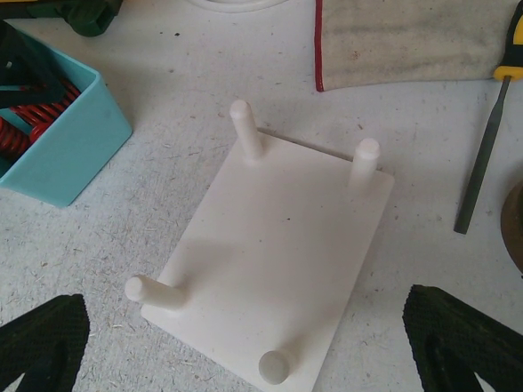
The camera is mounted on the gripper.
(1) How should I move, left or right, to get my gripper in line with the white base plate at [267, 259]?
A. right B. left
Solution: A. right
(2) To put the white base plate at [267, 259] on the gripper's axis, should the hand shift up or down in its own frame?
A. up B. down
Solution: B. down
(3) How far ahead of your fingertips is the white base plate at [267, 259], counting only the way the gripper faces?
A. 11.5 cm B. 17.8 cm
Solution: A. 11.5 cm
